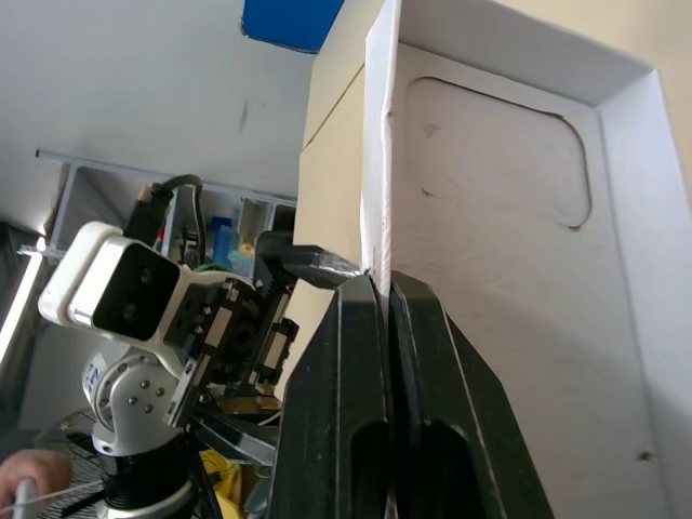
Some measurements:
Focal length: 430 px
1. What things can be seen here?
Black gripper jaws, a white open box, a robot arm, a blue object, shelving, part of a hand
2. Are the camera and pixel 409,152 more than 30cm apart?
No.
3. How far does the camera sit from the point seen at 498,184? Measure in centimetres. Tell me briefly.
13.3cm from the camera.
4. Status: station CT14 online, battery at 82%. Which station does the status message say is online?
The station that is online is CT14.
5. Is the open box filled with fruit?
No, the open box has no fruit in it.
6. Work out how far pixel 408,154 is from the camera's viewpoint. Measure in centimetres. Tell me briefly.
Somewhere near 12.3cm.
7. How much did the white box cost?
Can't tell from the photo.
